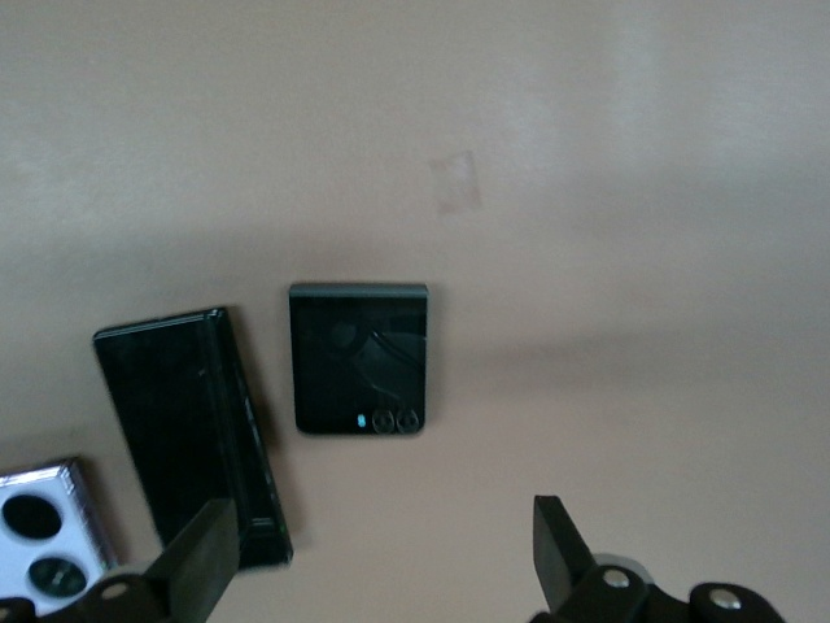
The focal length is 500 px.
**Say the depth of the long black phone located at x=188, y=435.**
10.8 inches.

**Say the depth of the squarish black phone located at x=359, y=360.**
10.5 inches.

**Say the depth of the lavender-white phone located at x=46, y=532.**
11.1 inches.

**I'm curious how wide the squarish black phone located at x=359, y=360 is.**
Something like 2.8 inches.

